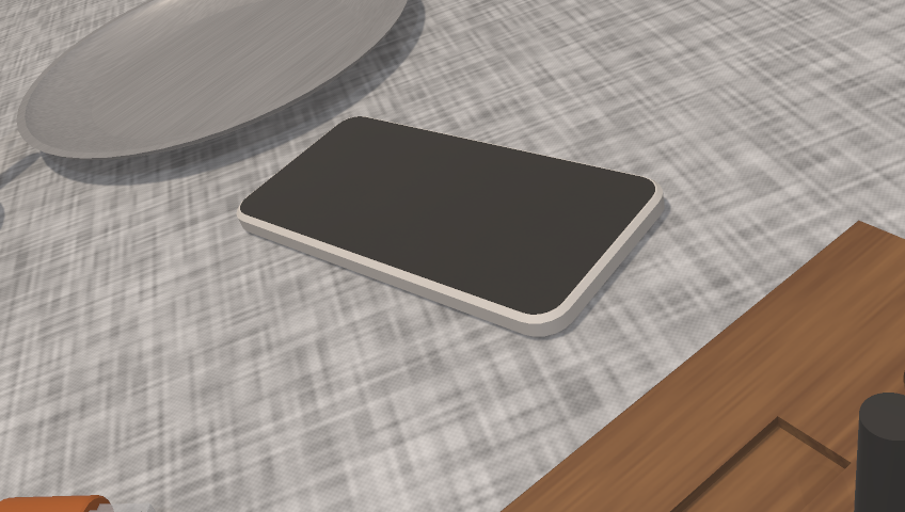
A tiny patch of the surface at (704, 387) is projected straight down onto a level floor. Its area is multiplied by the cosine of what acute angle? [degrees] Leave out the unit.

0

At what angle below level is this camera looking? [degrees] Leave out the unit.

38

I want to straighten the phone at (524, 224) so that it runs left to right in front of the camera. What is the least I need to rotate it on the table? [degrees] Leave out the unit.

39

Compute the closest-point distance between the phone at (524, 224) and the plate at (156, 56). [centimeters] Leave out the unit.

2.2

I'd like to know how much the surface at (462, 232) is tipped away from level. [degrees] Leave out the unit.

0

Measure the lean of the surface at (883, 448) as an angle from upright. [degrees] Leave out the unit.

0

